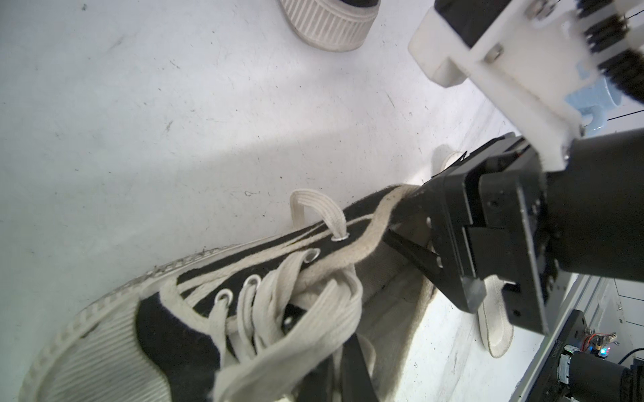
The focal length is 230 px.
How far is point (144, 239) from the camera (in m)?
0.130
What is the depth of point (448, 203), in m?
0.101
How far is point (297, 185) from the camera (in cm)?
17.4
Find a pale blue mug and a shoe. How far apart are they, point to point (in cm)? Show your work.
Pale blue mug: pixel (595, 102), depth ≈ 8.4 cm
Shoe: pixel (332, 24), depth ≈ 16.7 cm
Gap in the image plane ≈ 13.1 cm
Depth gap = 16.7 - 8.4 = 8.3 cm
Total distance = sqrt(gap in the image plane^2 + depth gap^2) = sqrt(13.1^2 + 8.3^2) = 15.5 cm
